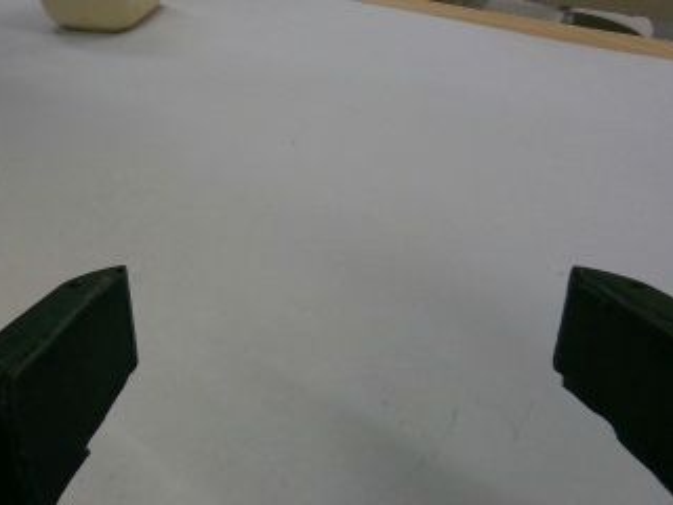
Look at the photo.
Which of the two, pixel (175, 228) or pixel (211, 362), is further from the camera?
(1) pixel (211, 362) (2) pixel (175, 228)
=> 2
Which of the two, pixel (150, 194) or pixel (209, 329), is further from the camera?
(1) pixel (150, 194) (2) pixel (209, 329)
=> 1
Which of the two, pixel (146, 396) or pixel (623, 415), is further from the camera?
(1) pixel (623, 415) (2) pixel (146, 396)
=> 2
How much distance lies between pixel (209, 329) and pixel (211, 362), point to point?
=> 1.5 centimetres
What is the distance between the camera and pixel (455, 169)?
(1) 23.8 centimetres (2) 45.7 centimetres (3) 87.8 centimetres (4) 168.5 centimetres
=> 1
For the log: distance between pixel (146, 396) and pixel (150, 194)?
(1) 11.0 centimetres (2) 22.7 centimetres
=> 1
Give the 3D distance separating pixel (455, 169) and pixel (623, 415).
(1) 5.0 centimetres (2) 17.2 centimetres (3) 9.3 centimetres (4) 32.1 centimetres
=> 2
